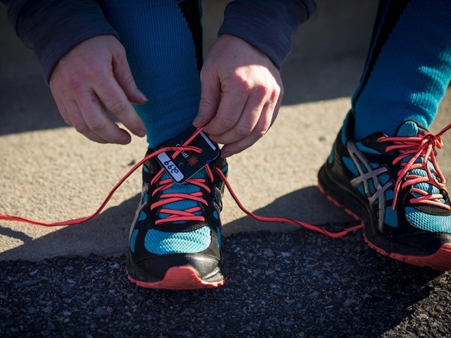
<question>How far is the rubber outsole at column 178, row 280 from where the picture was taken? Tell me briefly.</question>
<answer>72.9 cm or so.</answer>
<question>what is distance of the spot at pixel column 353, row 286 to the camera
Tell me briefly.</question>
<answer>Roughly 80.9 cm.</answer>
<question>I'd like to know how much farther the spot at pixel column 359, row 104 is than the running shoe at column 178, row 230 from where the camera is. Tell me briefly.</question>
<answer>Looks like 13.1 cm.</answer>
